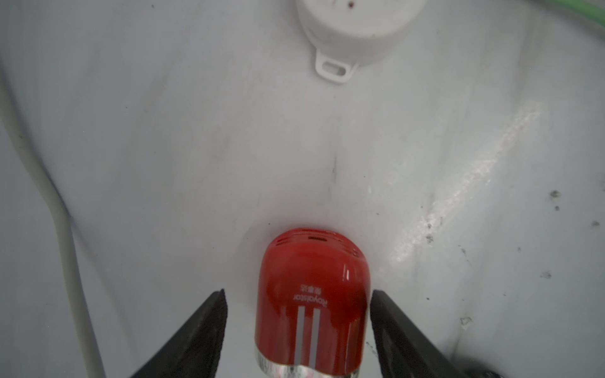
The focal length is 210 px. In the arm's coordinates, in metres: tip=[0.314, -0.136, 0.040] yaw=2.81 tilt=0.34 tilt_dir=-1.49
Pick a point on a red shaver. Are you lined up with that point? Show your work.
Red shaver: at (314, 281)
Spot straight below the gripper: (299, 304)
Gap right in the picture ≈ 0.007 m
Gap up in the picture ≈ 0.013 m
Picture right, in the arm's axes = (cos(yaw), sin(yaw)) = (cos(2.81), sin(2.81)) = (-0.946, 0.326)
Picture up, in the arm's axes = (-sin(yaw), cos(yaw)) = (-0.326, -0.946)
Move = gap right × picture right + gap up × picture up = 0.007 × (-0.946, 0.326) + 0.013 × (-0.326, -0.946) = (-0.011, -0.010) m
Goal = tip + move = (0.314, -0.136) + (-0.011, -0.010) = (0.303, -0.146) m
Length of the move = √((-0.011)² + (-0.010)²) = 0.015 m
Lined up (within 0.02 m)? 0.015 < 0.02, so yes
